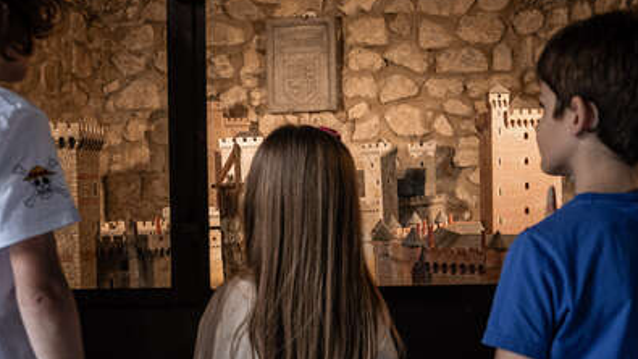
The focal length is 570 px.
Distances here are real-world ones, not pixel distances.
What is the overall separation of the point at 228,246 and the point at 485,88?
6.66 ft

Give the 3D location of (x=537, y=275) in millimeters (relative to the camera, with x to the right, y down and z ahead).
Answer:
(396, 175, 1044)

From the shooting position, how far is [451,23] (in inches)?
143

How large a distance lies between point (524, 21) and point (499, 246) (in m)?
1.78

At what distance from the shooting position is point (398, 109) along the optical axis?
354 cm

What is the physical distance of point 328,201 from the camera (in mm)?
1318

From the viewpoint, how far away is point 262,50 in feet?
10.6

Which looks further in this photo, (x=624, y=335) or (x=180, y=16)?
(x=180, y=16)

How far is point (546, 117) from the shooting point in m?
1.20

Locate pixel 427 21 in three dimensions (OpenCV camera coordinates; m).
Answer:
(0.67, -0.98, 3.64)

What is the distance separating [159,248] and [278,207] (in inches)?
35.7

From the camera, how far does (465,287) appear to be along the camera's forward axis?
6.89 feet

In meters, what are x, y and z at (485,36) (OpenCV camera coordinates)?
(1.02, -0.87, 3.57)

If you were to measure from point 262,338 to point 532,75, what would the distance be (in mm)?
2637

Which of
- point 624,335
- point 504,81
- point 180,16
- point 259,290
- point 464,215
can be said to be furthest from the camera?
point 504,81

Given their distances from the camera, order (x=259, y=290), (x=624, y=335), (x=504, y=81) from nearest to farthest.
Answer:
(x=624, y=335)
(x=259, y=290)
(x=504, y=81)

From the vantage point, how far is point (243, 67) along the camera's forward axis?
304cm

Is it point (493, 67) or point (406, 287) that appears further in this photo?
point (493, 67)

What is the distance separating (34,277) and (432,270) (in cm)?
152

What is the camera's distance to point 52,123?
2.03 metres

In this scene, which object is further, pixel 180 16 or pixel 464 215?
pixel 464 215

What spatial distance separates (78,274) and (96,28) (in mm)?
953

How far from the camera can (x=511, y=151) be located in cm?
238
